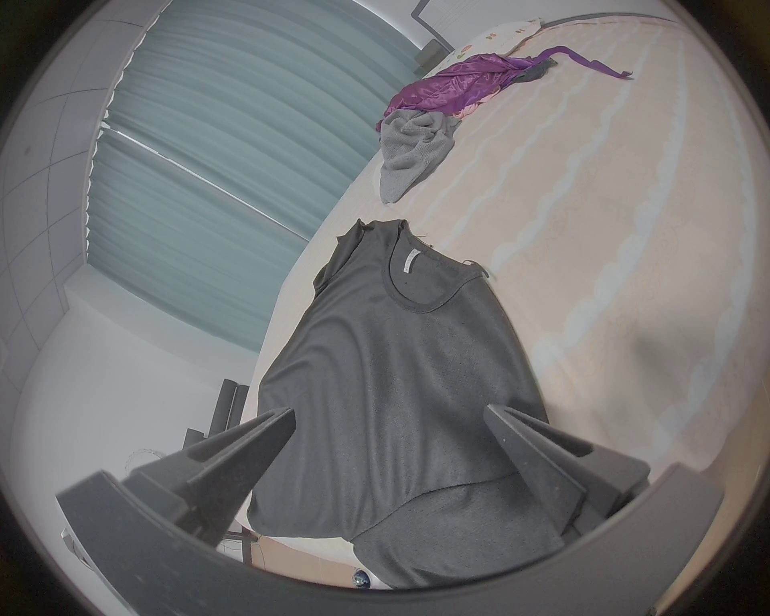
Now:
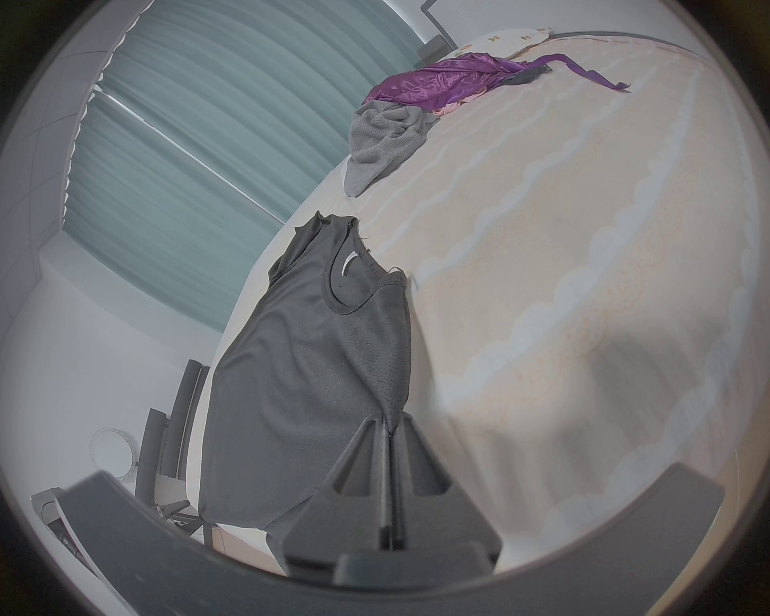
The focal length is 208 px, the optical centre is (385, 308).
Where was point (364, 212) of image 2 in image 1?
[411, 214]
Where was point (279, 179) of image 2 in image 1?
[298, 197]
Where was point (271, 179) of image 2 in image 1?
[291, 199]
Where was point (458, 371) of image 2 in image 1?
[557, 330]
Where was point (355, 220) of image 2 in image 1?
[405, 222]
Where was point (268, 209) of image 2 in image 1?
[290, 227]
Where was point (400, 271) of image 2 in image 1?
[474, 263]
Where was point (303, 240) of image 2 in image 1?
[347, 247]
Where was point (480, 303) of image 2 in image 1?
[561, 273]
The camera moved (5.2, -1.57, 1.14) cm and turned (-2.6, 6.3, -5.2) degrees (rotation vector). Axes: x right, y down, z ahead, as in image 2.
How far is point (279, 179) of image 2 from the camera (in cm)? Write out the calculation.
Same point in image 1: (298, 197)
Lens distortion: too large to triangulate
Estimated depth ≈ 129.1 cm
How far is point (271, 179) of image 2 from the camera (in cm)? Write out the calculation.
Same point in image 1: (291, 199)
Lens distortion: too large to triangulate
Estimated depth ≈ 127.7 cm
